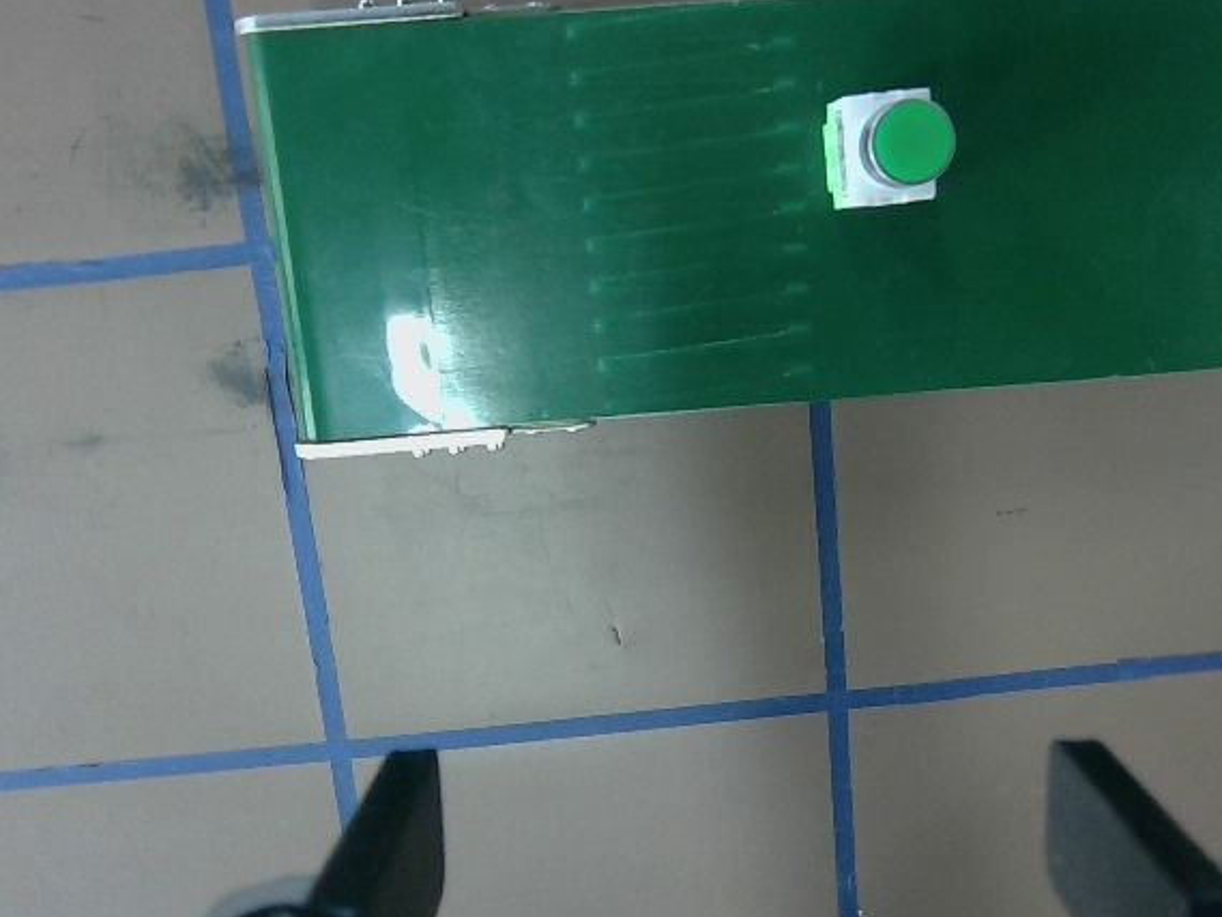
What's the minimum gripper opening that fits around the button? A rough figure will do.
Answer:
3 cm
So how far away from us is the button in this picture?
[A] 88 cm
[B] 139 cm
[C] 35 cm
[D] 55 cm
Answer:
C
